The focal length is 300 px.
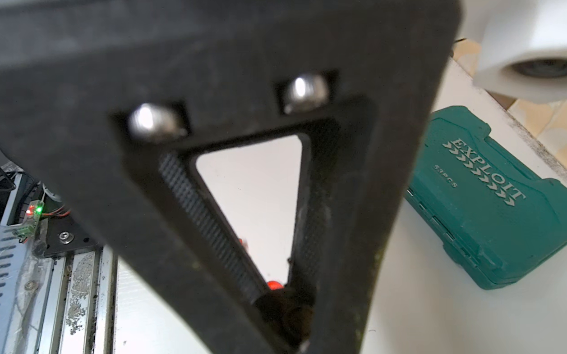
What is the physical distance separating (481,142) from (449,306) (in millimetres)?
237

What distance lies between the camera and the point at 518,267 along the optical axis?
33.0 centimetres

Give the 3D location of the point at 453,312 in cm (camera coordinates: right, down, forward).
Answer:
(19.6, 14.7, 33.7)

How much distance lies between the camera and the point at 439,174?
401mm

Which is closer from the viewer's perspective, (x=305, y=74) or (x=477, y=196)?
(x=305, y=74)

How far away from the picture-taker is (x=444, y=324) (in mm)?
327

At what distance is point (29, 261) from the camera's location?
343mm

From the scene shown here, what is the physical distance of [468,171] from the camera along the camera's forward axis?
409 mm

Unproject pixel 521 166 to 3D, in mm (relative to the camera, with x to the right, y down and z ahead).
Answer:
(332, -12, 421)

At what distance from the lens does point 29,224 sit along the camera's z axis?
364mm

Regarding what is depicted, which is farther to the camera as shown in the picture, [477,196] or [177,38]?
[477,196]

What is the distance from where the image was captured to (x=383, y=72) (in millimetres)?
50

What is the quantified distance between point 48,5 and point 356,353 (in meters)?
0.078

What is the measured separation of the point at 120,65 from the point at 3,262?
43.1 cm

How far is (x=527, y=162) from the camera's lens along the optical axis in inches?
20.07

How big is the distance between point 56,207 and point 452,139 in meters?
0.546

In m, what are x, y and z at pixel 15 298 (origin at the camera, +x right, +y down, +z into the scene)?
(-0.286, 0.122, 0.319)

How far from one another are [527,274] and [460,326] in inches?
5.08

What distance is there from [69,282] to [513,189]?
0.556m

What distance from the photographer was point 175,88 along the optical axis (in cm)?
4.6

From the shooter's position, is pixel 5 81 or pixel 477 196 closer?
pixel 5 81
